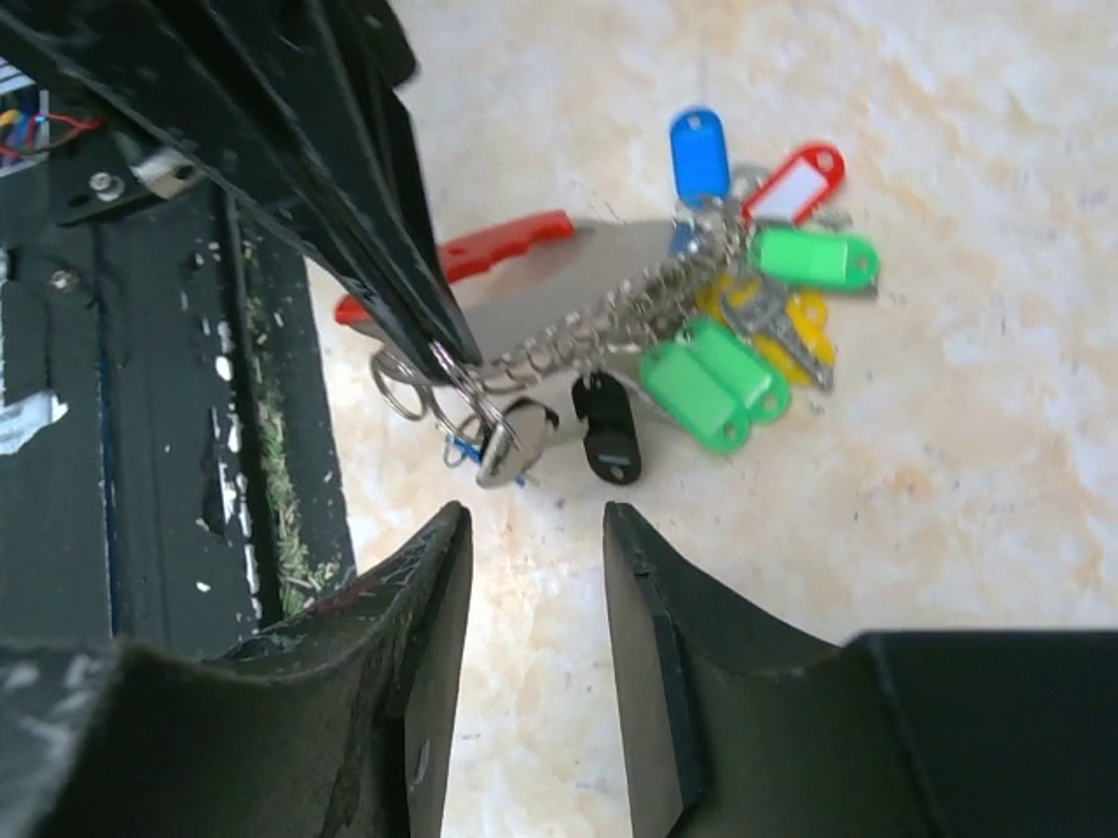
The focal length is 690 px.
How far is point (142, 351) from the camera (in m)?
0.311
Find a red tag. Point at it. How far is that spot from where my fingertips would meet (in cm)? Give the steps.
Where the fingertips would meet: at (541, 517), depth ≈ 14.9 cm
Red tag: at (813, 173), depth ≈ 27.3 cm
Forward = object depth − fingertip depth = 27.3 − 14.9 = 12.4 cm
Right of the fingertips ≈ 10.6 cm
Down from the fingertips ≈ -12.1 cm
Distance = √(forward² + right² + down²) = √(12.4² + 10.6² + (-12.1)²) = 20.3 cm
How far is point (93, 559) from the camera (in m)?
0.283
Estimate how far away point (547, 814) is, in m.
0.234
